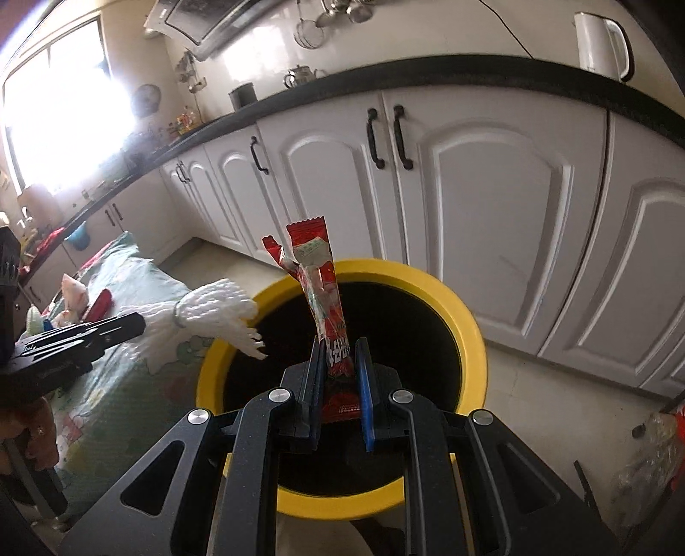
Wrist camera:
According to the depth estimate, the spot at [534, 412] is 0.47 meters from the camera.
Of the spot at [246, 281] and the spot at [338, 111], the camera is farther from the spot at [246, 281].
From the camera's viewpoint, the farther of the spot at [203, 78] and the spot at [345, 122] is the spot at [203, 78].
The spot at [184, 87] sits 1.45 meters from the camera.
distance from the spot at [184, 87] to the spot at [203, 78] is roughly 0.34 meters
